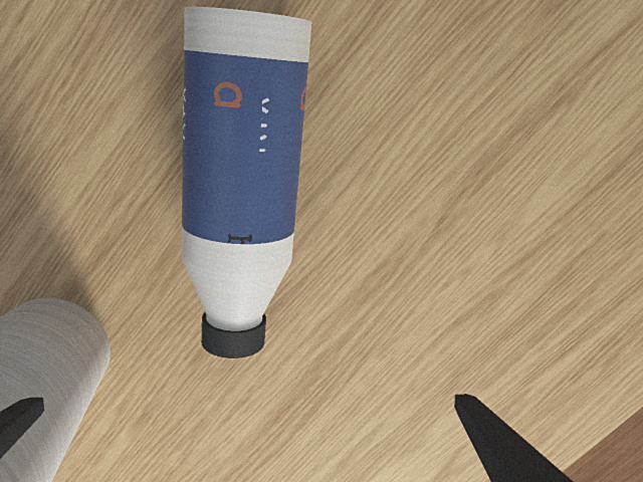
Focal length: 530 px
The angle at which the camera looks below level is 71 degrees.
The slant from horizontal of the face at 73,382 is 84 degrees.
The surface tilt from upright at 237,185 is 85 degrees.
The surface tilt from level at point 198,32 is 40 degrees.
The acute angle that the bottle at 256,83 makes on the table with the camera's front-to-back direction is 5 degrees.
